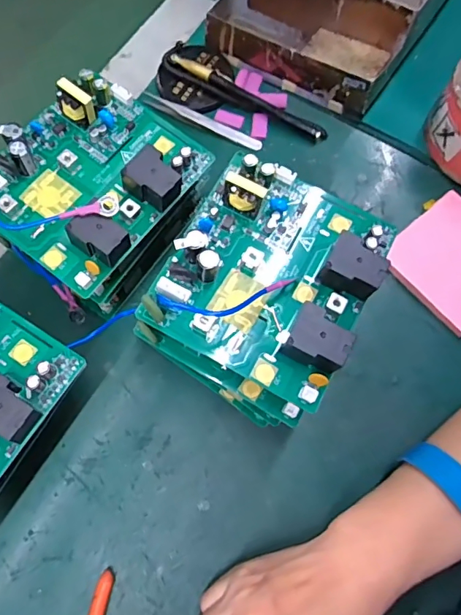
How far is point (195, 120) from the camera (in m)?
0.404
